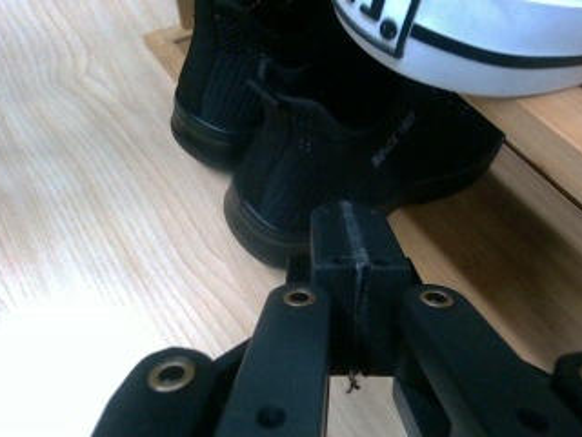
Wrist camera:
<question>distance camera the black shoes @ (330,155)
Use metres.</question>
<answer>0.196 m.</answer>
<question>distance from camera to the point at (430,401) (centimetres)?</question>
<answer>7.0 cm.</answer>
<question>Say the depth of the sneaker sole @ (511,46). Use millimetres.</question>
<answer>80 mm.</answer>
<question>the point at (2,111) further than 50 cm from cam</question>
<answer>No.</answer>
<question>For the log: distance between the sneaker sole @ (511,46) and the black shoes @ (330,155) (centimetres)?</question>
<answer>11.9 cm.</answer>
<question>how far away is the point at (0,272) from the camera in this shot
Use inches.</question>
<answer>10.2 in.</answer>
